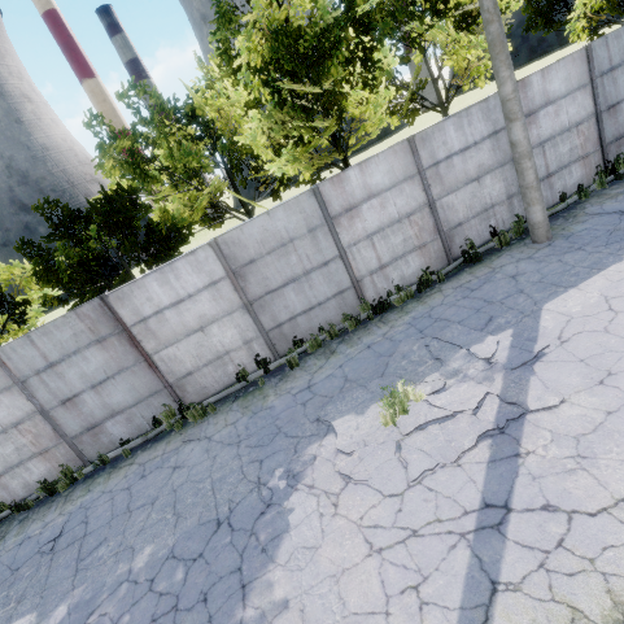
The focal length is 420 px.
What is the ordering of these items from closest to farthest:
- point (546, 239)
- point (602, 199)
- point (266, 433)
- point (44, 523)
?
point (266, 433)
point (44, 523)
point (546, 239)
point (602, 199)

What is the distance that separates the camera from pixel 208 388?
1136cm

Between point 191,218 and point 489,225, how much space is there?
439 inches

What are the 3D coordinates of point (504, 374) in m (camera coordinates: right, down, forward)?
(3.29, 1.08, 7.01)

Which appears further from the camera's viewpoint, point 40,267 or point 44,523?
point 40,267

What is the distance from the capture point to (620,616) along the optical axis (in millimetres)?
3539

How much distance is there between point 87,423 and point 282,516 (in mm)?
6977

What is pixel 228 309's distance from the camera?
10867 mm

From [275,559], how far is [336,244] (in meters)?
7.70

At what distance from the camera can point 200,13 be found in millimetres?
71974

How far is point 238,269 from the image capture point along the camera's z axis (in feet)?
35.1

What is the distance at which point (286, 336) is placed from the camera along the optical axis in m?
11.6

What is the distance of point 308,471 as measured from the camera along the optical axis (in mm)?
7037

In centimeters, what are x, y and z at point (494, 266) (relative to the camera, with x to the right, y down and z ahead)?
(481, -116, 1093)

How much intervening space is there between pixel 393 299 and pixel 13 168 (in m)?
73.9

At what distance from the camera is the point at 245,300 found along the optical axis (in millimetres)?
10867

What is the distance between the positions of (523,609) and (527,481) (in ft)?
5.11

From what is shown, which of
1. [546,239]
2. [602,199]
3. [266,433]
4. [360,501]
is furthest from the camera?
[602,199]

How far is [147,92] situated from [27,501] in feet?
43.4

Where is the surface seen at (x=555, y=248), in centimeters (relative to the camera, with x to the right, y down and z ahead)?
(606, -155, 1033)

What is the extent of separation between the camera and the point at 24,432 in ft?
34.4

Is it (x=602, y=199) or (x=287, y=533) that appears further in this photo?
(x=602, y=199)

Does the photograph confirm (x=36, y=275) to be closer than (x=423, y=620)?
No
